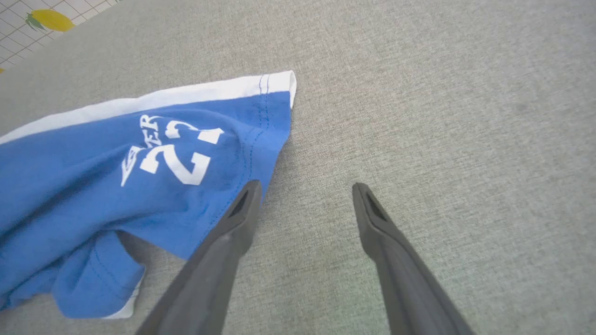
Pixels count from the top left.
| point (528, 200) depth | 110 mm |
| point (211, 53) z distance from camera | 178 mm |
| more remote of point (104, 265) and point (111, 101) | Point (111, 101) |
